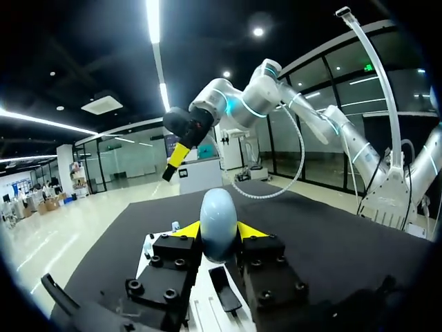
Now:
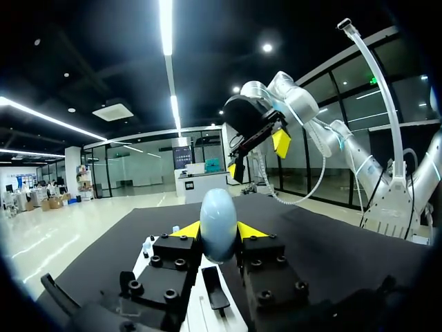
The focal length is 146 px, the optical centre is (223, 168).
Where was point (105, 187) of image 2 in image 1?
[99, 181]
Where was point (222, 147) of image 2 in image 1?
[213, 132]
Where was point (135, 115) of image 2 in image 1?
[124, 106]
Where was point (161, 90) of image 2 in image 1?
[150, 79]
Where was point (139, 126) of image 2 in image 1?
[129, 117]
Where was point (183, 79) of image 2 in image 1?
[172, 67]
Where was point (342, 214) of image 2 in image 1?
[338, 198]
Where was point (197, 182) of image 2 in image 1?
[190, 169]
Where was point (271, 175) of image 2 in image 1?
[264, 158]
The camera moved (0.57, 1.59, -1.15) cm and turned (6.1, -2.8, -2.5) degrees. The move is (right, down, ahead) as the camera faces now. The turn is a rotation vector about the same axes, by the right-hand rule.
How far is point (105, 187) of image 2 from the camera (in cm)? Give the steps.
Same point in image 1: (99, 181)
Lens distortion: too large to triangulate
Estimated depth ≈ 420.8 cm
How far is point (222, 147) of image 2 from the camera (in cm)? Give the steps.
Same point in image 1: (213, 132)
Lens distortion: small
Without the rotation = (213, 132) rotated by (-6.1, 2.8, 2.5) degrees = (221, 148)
Disparity in x = 221 − 222 = -1 px, too small to triangulate
Estimated depth ≈ 464.7 cm
